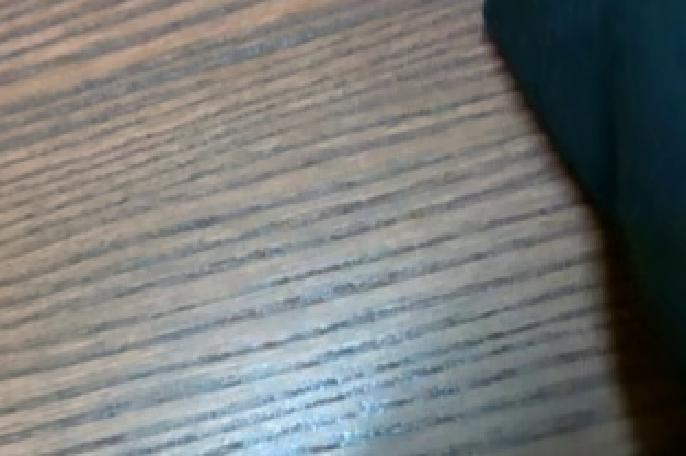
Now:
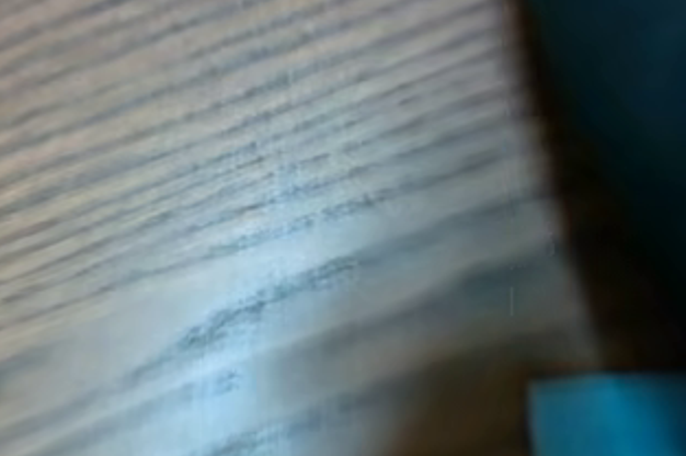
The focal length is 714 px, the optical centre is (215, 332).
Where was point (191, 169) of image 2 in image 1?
[268, 400]
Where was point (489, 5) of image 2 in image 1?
[585, 265]
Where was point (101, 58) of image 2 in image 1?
[185, 278]
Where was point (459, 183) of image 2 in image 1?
[553, 444]
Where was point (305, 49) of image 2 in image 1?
[393, 290]
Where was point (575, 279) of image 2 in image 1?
out of view
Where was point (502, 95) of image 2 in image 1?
[600, 356]
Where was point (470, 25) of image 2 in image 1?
[564, 282]
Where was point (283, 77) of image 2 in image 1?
[369, 316]
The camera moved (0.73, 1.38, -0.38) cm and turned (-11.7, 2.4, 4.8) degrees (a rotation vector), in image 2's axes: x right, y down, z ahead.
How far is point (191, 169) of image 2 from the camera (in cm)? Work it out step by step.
Match in image 1: (268, 400)
Lens distortion: small
Without the rotation = (268, 400) rotated by (11.7, -2.4, -4.8) degrees = (237, 250)
Shift in y = 250 − 169 = 81 px
Pixels from centre = 250 − 332 = -82 px
Depth = (focal length × move down − pixels from centre × move ahead) ÷ shift = (714 × 1.38 − (-82) × (-0.38)) ÷ 81 = (985.32 − 31.16) ÷ 81 = 954.16 ÷ 81 = 11.8 cm
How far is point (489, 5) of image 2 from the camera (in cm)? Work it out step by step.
Match in image 1: (585, 265)
Lens distortion: small
Without the rotation = (585, 265) rotated by (11.7, -2.4, -4.8) degrees = (550, 85)
Shift in y = 85 − 5 = 80 px
Pixels from centre = 85 − 332 = -247 px
Depth = (focal length × move down − pixels from centre × move ahead) ÷ shift = (714 × 1.38 − (-247) × (-0.38)) ÷ 80 = (985.32 − 93.86) ÷ 80 = 891.46 ÷ 80 = 11.1 cm
